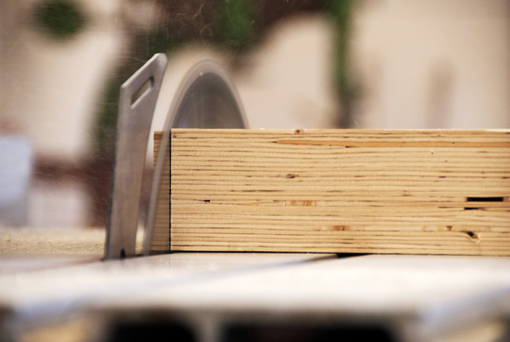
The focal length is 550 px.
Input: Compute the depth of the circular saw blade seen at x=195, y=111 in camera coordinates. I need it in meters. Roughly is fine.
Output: 0.42 m.
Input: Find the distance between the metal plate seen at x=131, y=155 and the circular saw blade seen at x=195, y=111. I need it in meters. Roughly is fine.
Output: 0.10 m.
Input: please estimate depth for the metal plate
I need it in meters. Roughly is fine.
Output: 0.33 m.
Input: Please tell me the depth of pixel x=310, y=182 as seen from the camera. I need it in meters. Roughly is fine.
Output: 0.37 m.
